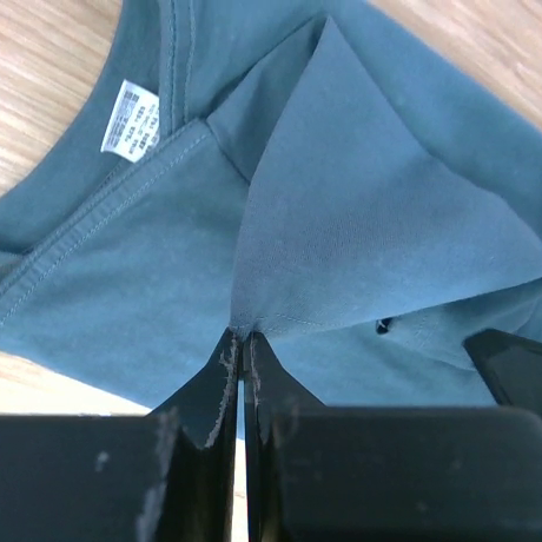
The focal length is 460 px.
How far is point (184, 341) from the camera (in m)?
0.21
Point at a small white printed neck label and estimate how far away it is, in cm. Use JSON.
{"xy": [131, 134], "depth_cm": 17.7}
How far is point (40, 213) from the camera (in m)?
0.18
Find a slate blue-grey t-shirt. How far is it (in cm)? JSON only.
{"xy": [332, 185], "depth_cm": 16.9}
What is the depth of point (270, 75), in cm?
16.5
